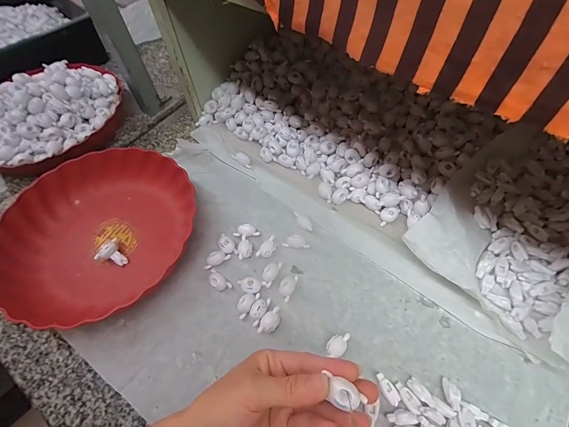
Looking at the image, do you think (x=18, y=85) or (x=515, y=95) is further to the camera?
(x=18, y=85)

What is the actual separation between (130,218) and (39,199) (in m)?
0.12

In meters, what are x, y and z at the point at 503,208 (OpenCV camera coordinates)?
(0.269, -0.006, 0.370)

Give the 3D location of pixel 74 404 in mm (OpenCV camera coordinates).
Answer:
(-216, 196, 310)

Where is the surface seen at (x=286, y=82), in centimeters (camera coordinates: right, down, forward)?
(0.3, -21.4, 49.1)

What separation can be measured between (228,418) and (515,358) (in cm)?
29.9

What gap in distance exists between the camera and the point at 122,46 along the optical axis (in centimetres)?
44.7

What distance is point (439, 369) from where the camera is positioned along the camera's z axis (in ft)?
1.02

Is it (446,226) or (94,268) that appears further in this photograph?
(94,268)

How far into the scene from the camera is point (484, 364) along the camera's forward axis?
0.31 metres

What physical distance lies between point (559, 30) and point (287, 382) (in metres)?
0.26

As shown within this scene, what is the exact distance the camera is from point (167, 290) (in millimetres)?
366

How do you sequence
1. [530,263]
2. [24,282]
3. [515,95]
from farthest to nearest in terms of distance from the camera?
[24,282], [530,263], [515,95]

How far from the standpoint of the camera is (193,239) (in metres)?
0.40

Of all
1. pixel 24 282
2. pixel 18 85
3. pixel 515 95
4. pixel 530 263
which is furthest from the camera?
pixel 18 85

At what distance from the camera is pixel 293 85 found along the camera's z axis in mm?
486

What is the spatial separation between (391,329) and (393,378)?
49 mm

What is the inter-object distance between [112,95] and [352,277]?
0.48 meters

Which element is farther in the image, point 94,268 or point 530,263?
point 94,268

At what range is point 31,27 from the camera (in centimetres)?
64.5

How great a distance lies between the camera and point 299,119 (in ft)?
1.54

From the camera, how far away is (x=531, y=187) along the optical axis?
0.39 metres

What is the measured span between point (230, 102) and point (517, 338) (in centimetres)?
47.6
